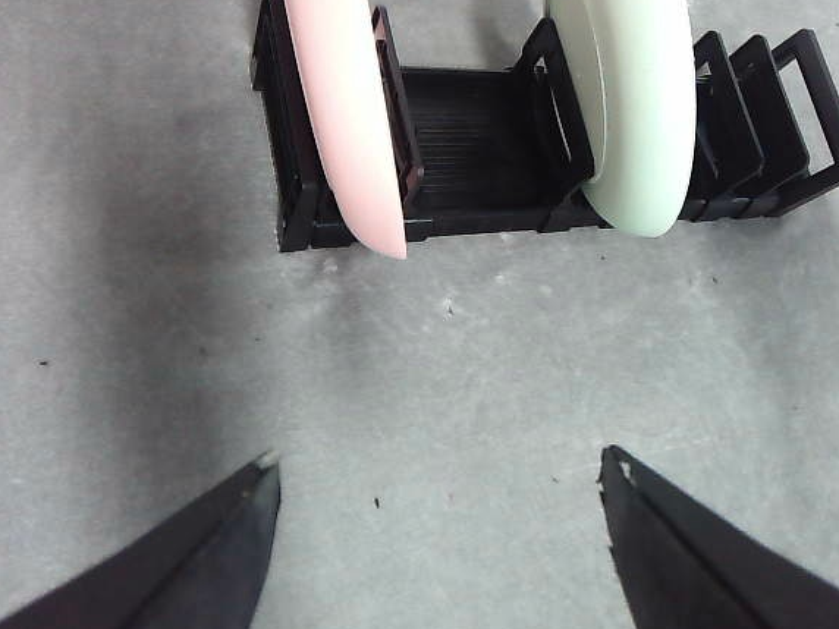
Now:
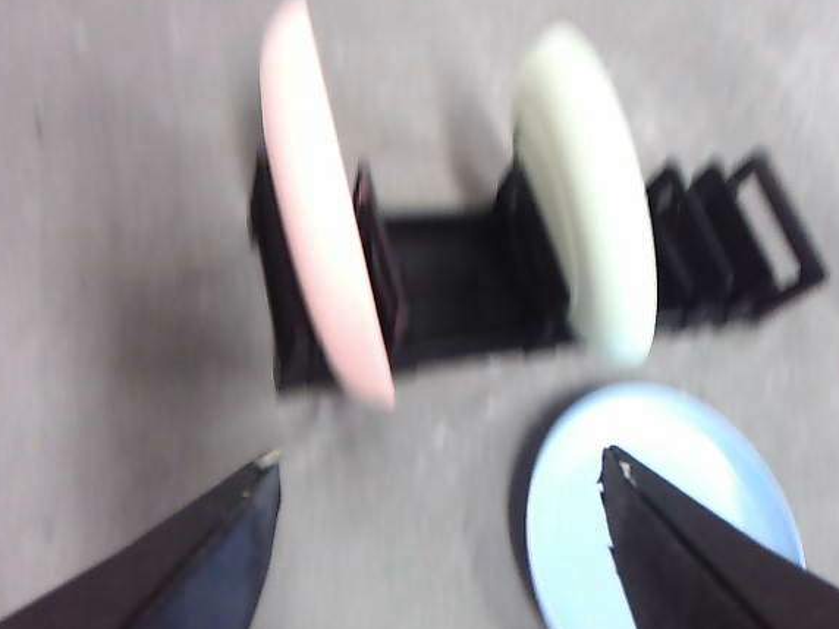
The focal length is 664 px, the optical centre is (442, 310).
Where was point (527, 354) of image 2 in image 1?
[540, 233]
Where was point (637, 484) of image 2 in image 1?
on the gripper
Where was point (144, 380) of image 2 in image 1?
[141, 224]
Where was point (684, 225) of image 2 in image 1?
[719, 100]
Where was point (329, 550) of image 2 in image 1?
[330, 407]
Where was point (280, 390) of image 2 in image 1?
[284, 245]
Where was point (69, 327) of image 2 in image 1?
[61, 162]
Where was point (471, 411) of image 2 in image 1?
[480, 282]
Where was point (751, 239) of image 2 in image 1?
[789, 120]
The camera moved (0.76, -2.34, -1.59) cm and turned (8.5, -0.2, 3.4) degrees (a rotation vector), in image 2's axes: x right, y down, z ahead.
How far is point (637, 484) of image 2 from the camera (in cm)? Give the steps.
In image 1: it moves with the camera, so can't triangulate
Depth ≈ 10.4 cm
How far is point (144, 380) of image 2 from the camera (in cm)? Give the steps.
In image 1: (141, 224)
Lens distortion: small
Without the rotation = (141, 224) rotated by (-8.5, 0.2, -3.4) degrees = (144, 341)
Disparity in y = 341 - 380 = -39 px
Pixels from centre = 341 - 310 = 31 px
Depth = (focal length * move down - pixels from centre * move ahead) / disparity = (664 * (-2.34) - 31 * (-1.59)) / (-39) = (-1553.76 - (-49.29)) / (-39) = -1504.47 / (-39) = 38.6 cm
